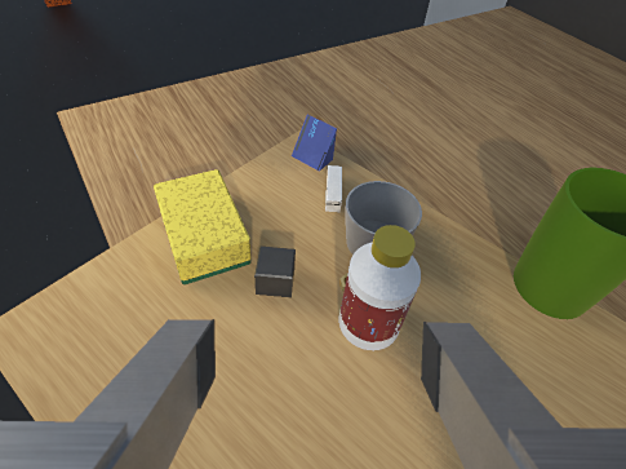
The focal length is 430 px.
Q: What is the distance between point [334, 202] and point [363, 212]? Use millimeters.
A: 33
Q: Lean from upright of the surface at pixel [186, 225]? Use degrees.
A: 90
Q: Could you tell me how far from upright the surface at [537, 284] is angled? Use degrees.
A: 4
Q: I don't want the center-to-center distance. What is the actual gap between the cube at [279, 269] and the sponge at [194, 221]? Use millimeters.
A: 10
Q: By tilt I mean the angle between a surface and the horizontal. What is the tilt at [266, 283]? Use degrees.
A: 90
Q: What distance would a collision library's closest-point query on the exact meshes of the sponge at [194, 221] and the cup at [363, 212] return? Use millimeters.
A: 95
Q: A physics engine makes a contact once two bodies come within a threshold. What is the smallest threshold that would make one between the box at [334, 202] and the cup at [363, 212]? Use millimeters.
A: 21
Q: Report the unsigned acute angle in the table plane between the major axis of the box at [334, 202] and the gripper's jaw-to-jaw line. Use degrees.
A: 88
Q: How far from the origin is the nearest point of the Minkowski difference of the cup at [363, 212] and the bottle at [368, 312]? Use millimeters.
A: 29
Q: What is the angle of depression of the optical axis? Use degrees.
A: 50
